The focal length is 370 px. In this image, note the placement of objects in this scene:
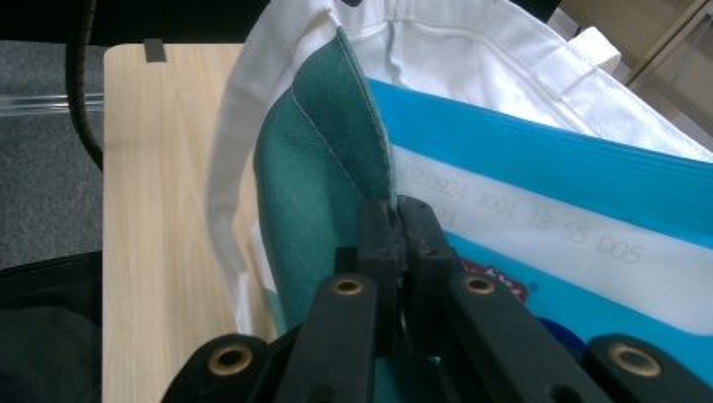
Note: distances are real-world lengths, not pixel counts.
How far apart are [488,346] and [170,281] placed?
0.916ft

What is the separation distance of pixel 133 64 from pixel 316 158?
379 millimetres

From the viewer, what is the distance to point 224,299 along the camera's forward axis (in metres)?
0.279

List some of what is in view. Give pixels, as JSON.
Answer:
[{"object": "packet", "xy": [589, 227]}]

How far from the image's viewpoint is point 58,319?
0.336 metres

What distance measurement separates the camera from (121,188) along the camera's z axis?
1.035 feet

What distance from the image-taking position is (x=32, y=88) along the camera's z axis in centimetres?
117.4

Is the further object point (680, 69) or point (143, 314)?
point (680, 69)

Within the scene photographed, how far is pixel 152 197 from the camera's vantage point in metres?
0.317

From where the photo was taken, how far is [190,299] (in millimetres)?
274

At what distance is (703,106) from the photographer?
134.7cm

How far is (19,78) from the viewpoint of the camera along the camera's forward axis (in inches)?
46.57

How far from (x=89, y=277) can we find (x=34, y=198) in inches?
31.49

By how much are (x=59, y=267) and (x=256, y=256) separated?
286 mm

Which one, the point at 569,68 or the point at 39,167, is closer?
the point at 569,68

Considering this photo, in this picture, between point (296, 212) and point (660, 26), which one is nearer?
point (296, 212)

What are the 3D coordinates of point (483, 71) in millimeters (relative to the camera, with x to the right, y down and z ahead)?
(78, -80, 223)

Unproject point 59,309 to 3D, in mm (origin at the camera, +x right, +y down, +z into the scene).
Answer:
(-284, 104, 348)
